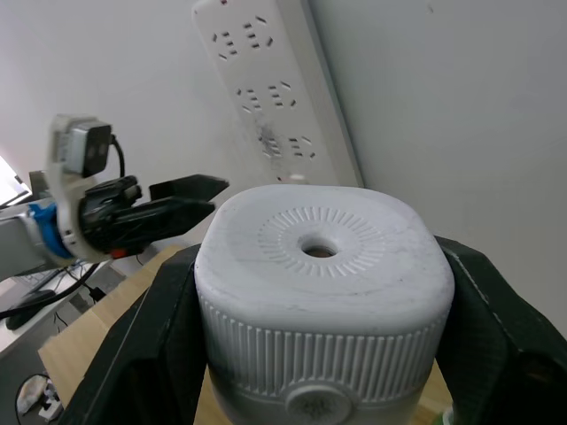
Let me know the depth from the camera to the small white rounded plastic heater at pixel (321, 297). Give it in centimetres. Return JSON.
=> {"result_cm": 6.3}
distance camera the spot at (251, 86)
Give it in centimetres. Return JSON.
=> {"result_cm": 25.8}
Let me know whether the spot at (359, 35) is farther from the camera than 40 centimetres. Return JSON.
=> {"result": false}
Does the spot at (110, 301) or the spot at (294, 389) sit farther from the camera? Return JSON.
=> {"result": "spot at (110, 301)"}
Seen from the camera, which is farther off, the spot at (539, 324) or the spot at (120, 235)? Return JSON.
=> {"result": "spot at (120, 235)"}
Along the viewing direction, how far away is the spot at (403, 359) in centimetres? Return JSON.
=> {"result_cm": 6.4}
